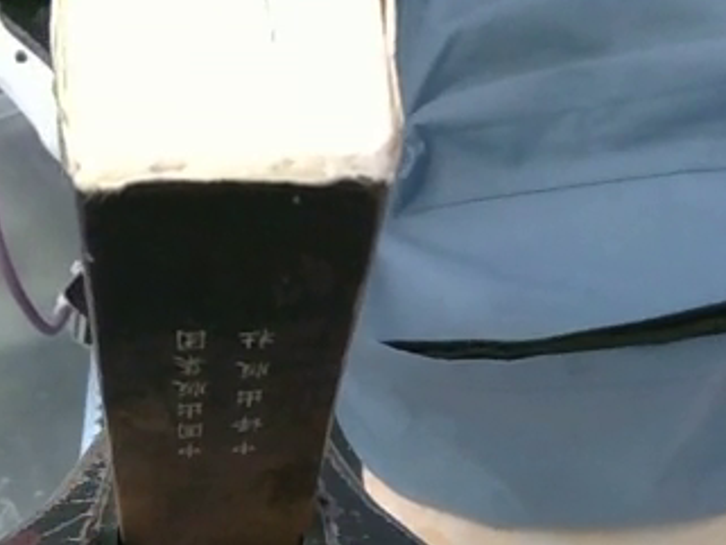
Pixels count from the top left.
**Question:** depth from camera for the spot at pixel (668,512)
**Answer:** The camera sees the spot at pixel (668,512) at a depth of 0.432 metres.

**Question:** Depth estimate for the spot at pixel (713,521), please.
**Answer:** The photo places the spot at pixel (713,521) at a depth of 0.439 metres.

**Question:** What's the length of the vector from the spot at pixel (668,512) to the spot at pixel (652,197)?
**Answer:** The distance of the spot at pixel (668,512) from the spot at pixel (652,197) is about 0.156 metres.

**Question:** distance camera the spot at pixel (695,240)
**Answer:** The range from the camera to the spot at pixel (695,240) is 0.476 metres.

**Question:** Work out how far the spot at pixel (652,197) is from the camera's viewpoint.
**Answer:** The depth of the spot at pixel (652,197) is 0.501 metres.

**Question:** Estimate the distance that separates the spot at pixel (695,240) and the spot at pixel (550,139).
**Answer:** The spot at pixel (695,240) and the spot at pixel (550,139) sit about 0.092 metres from each other.

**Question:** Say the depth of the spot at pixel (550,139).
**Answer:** As far as I can tell, the spot at pixel (550,139) is 0.523 metres from the camera.

